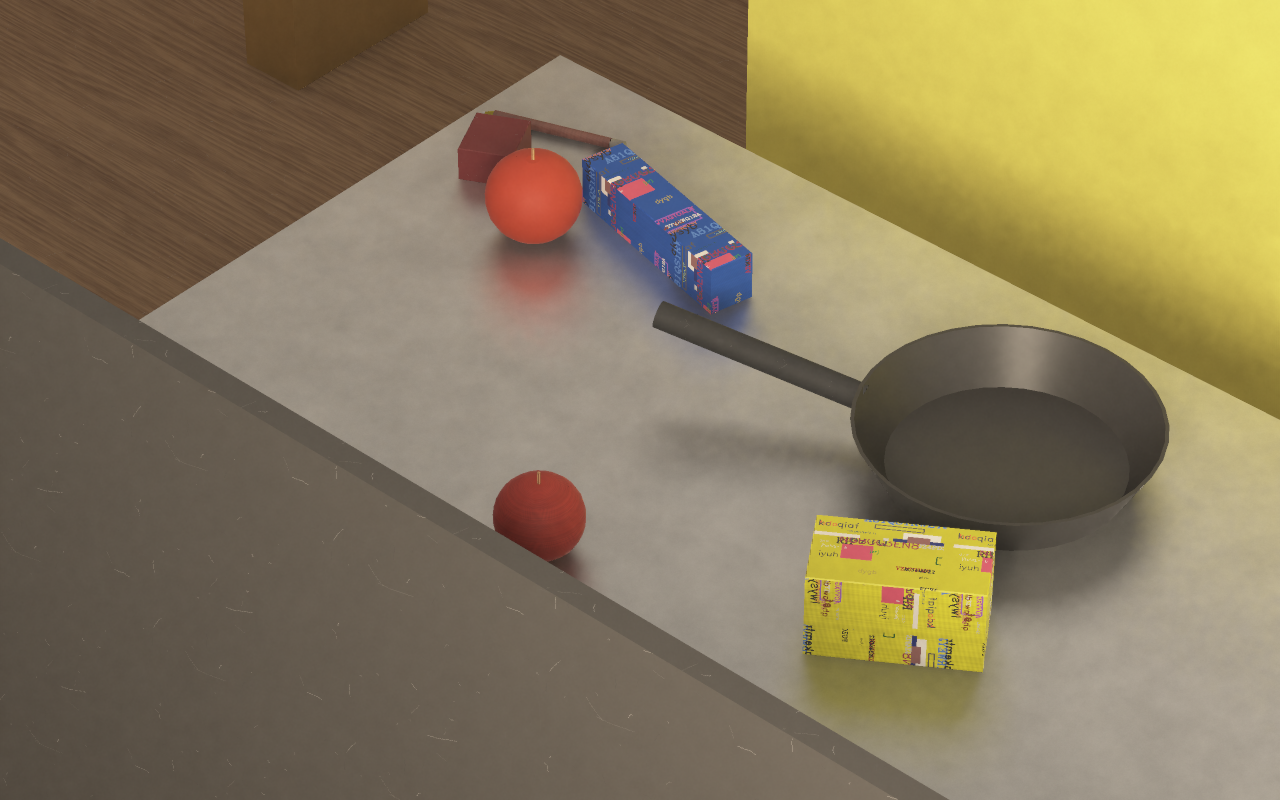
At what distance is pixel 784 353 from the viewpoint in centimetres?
322.7

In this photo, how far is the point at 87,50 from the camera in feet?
15.798

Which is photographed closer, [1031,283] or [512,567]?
[512,567]

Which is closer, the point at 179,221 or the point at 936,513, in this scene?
the point at 936,513

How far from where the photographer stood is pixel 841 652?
3.038 m

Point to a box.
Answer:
(667,228)

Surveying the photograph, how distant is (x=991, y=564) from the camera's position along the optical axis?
118.50 inches

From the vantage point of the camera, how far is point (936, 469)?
3201 millimetres

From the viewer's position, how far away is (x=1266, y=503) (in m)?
3.176

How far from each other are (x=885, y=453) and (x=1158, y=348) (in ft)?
1.851

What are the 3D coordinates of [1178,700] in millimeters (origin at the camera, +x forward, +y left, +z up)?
(3007, -383, -214)

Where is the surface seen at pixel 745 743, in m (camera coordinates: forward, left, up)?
(2.567, -0.064, -0.209)

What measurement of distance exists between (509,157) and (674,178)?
16.4cm

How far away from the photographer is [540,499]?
3.086m

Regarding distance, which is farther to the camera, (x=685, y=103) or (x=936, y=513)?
(x=685, y=103)

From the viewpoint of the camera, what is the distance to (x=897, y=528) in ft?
9.974

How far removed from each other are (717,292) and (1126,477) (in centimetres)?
37.1

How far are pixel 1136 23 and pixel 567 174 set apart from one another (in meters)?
0.510

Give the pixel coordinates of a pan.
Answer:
(984, 424)
